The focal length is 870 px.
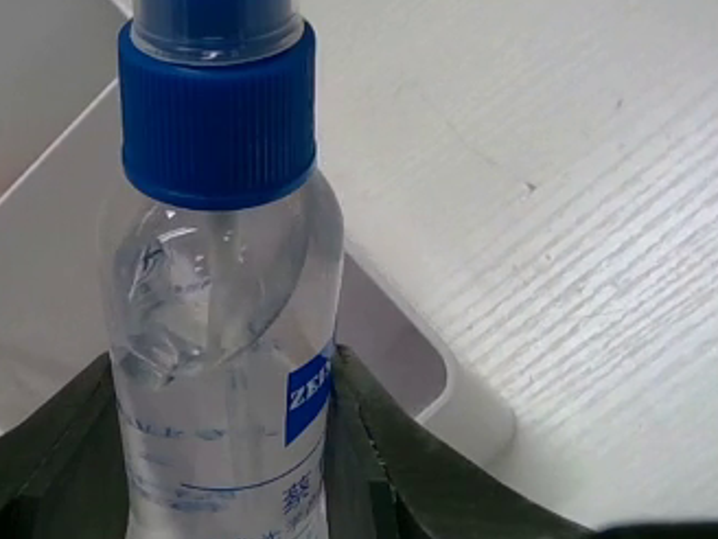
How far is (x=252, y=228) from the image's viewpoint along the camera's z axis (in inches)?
3.98

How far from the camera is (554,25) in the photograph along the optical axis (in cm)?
29.5

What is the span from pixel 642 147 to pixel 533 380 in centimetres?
7.8

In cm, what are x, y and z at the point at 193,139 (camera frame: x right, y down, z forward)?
(-1.8, -1.4, 9.3)

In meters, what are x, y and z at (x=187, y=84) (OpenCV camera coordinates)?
(-0.018, -0.019, 0.089)

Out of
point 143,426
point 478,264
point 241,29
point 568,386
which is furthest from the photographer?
point 478,264

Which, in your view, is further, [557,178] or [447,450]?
[557,178]

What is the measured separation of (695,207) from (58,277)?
0.593 ft

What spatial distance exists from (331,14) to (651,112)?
0.126 m

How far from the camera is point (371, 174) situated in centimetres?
30.1

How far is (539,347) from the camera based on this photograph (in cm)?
26.1

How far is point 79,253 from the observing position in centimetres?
22.5

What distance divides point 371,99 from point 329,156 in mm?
25

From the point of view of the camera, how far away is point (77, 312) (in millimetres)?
236

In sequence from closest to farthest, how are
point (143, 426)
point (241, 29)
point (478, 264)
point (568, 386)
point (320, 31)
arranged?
point (241, 29), point (143, 426), point (568, 386), point (478, 264), point (320, 31)

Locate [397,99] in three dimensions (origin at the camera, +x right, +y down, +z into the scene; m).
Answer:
(0.013, -0.060, 0.308)

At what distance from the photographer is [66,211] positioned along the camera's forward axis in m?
0.216

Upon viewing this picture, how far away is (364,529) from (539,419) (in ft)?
0.575

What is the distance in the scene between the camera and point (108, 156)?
21.3 centimetres

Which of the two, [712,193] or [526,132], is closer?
[712,193]

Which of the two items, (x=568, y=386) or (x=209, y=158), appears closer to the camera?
(x=209, y=158)

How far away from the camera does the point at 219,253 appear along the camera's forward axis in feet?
0.333

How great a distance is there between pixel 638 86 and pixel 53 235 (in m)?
0.182
